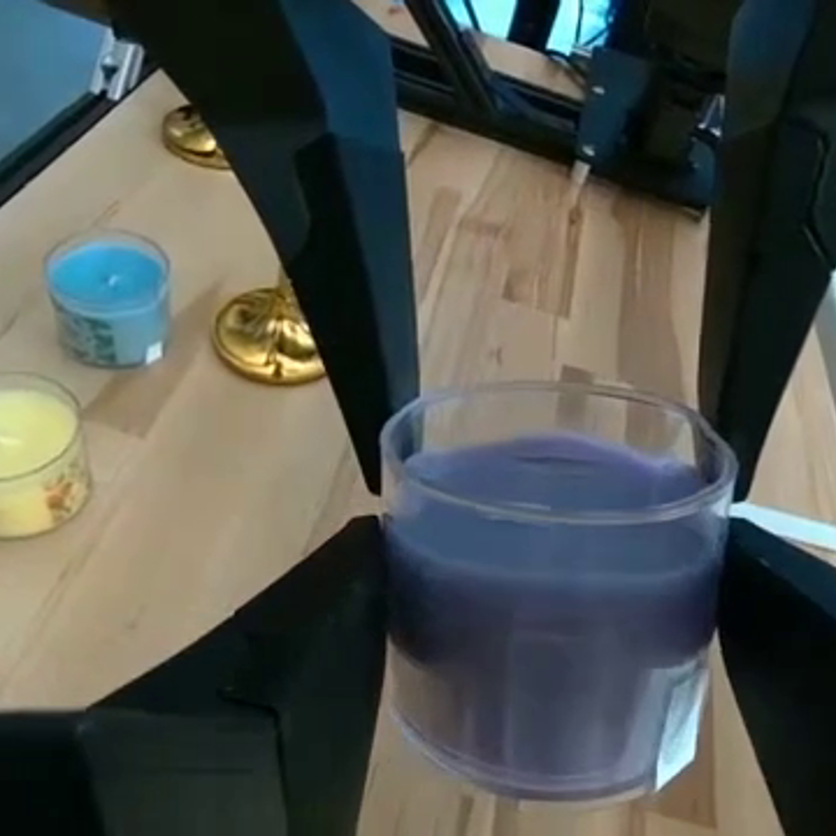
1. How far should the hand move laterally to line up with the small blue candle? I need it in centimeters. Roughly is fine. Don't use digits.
Left nineteen centimetres.
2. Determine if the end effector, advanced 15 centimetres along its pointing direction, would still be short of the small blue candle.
Yes.
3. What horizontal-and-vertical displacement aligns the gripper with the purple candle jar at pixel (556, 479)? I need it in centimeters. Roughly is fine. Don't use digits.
Left zero centimetres, up one centimetre.
